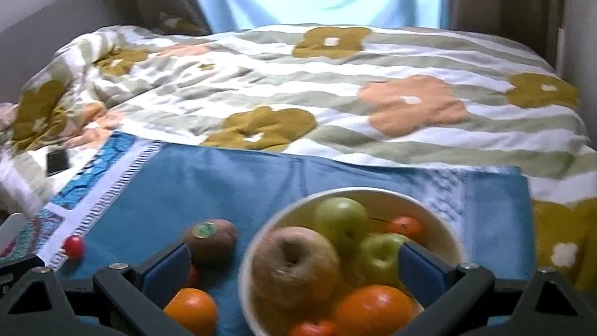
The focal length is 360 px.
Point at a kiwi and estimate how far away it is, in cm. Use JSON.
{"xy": [210, 239], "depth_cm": 34.9}
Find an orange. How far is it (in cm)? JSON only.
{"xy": [192, 306], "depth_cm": 27.7}
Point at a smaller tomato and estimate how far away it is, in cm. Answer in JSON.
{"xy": [304, 332], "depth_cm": 25.4}
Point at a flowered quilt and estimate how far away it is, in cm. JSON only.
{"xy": [354, 94], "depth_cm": 93.8}
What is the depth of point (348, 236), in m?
0.320
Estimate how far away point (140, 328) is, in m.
0.063
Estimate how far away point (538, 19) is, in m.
1.099
